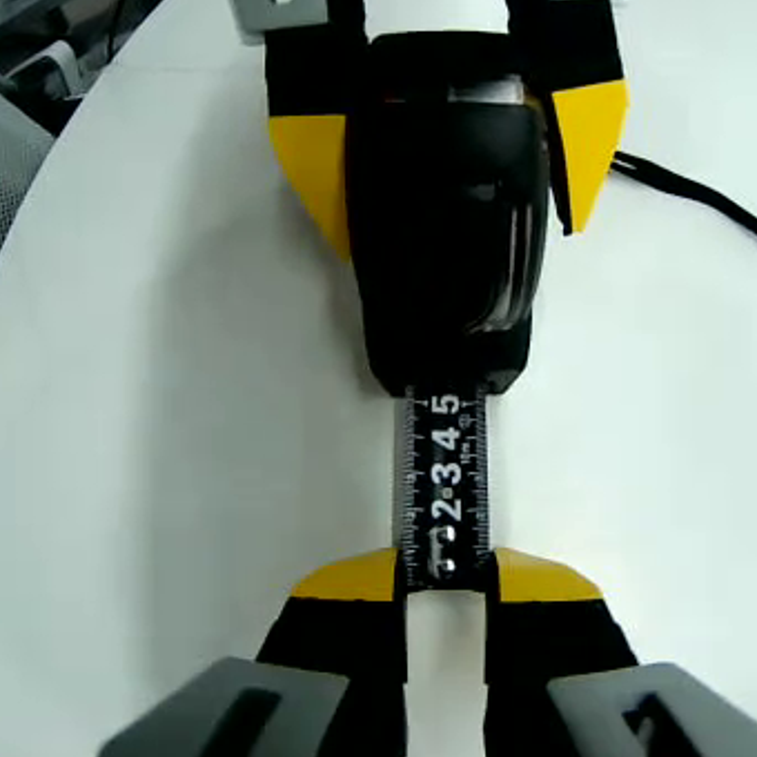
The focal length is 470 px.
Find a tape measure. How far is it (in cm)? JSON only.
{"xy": [446, 544], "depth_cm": 11.5}
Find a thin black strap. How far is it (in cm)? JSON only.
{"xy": [628, 165], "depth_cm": 18.3}
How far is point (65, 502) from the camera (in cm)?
12.5
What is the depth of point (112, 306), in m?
0.160
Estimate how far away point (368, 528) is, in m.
0.128
